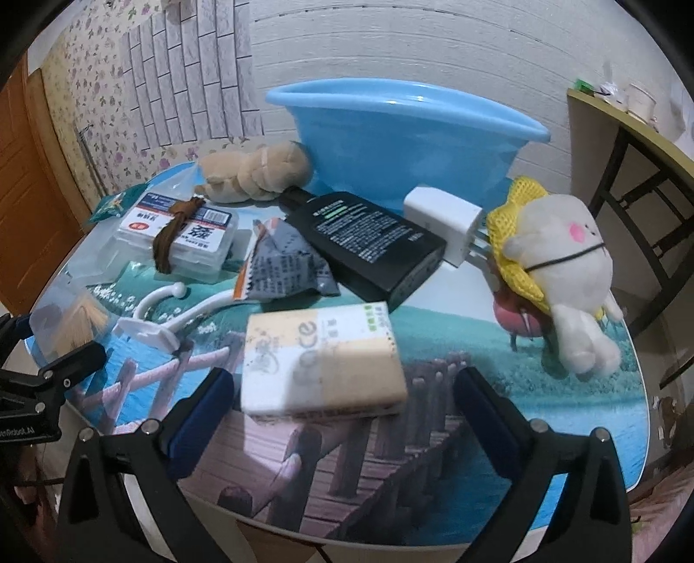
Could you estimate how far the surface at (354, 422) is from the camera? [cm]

The depth is 9.5 cm.

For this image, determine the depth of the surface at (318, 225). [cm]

About 14.0 cm.

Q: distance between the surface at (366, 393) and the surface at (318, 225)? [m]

Close to 0.091 m.

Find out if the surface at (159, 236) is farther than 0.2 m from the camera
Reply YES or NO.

NO

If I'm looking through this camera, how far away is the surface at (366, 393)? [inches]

Close to 3.4 in.

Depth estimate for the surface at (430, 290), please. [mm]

The depth is 141 mm.

